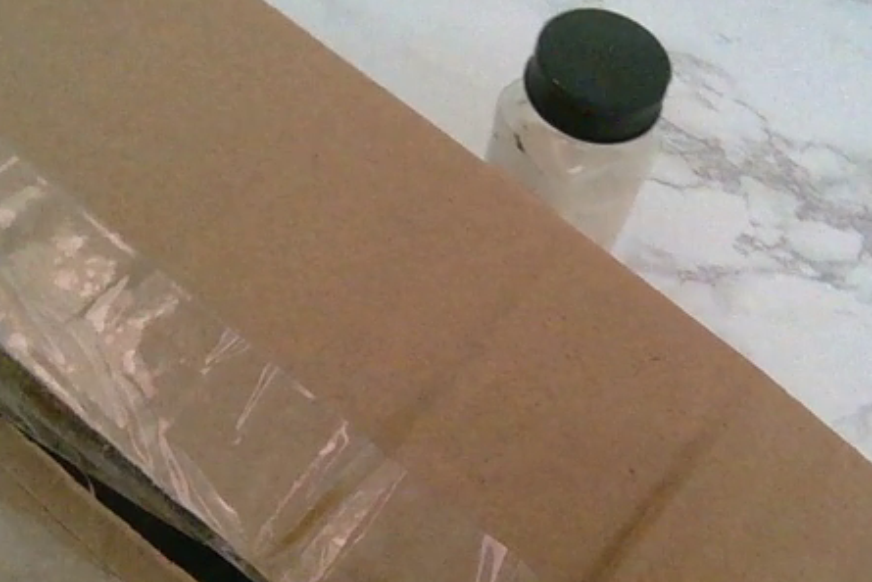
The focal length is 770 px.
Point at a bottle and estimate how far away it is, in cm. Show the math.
Location: (575, 122)
Edge pixels: (515, 82), (655, 152)
Size in the image = sqrt((655 - 515)^2 + (152 - 82)^2) = 157 px
True size: about 4.9 cm
Distance from the camera = focal length * true size / size in the image = 770 * 4.9 / 157 = 24.0 cm
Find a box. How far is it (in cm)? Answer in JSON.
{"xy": [187, 245], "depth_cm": 10.4}
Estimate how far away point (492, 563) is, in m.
0.10
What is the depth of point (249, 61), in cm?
12.0
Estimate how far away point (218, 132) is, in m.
0.11
